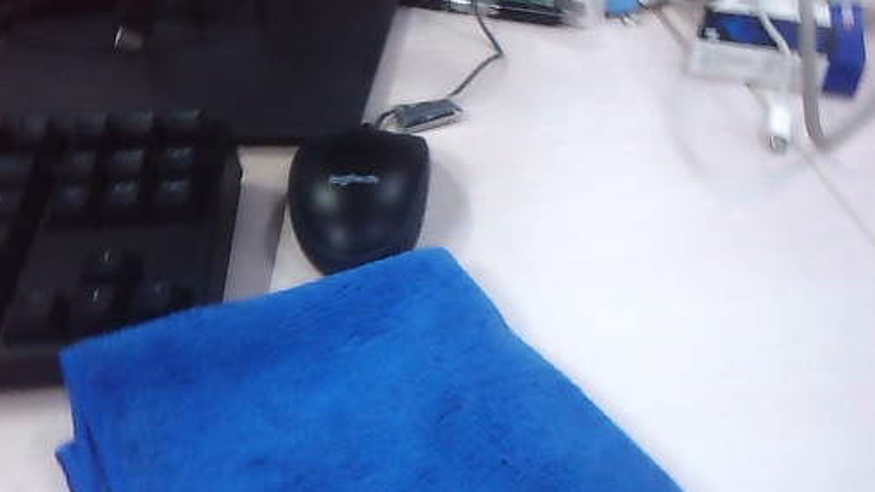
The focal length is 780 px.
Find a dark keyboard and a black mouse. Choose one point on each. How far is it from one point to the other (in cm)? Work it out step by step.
Dark keyboard: pixel (62, 237), depth ≈ 29.7 cm
Black mouse: pixel (356, 194), depth ≈ 31.6 cm
Offset in the image plane ≈ 10.9 cm
Depth offset = 31.6 − 29.7 = 1.9 cm
Straight-line distance = √(offset in the image plane² + depth offset²) = √(10.9² + 1.9²) = 11.1 cm
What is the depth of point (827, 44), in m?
0.462
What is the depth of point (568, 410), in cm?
24.6
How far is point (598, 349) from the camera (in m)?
0.293
